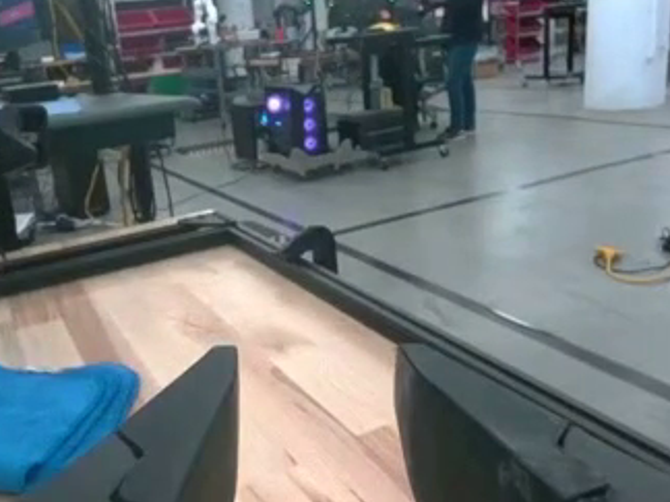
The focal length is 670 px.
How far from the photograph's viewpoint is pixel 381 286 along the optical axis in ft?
10.111

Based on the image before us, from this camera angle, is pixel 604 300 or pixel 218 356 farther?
pixel 604 300

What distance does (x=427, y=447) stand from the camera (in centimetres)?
9.3

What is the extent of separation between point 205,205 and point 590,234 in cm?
241.8

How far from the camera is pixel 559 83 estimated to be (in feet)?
23.881

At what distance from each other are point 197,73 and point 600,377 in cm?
464.7

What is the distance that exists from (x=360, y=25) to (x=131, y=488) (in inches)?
222.44

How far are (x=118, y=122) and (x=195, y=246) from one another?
42.5 centimetres

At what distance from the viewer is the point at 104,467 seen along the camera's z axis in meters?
0.064

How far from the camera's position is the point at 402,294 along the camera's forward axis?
2.996 m

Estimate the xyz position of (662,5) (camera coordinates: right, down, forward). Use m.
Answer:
(2.599, -1.976, 5.725)

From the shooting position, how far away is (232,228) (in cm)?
84.7

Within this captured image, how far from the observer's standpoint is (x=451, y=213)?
4025 millimetres

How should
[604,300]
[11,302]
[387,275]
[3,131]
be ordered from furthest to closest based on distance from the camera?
[387,275] → [604,300] → [11,302] → [3,131]

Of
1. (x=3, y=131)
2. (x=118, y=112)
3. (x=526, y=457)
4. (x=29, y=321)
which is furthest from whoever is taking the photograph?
(x=118, y=112)

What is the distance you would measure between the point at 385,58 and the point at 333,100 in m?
0.642

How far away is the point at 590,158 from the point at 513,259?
7.023 feet

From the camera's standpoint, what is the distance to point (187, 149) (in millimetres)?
6193

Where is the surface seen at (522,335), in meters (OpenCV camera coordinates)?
(0.678, 0.312, 2.577)

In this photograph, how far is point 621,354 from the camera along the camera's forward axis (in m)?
2.417

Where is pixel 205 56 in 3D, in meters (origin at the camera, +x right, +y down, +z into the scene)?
(-1.186, -1.770, 6.021)

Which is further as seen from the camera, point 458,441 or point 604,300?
point 604,300

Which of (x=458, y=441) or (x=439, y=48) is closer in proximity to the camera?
(x=458, y=441)
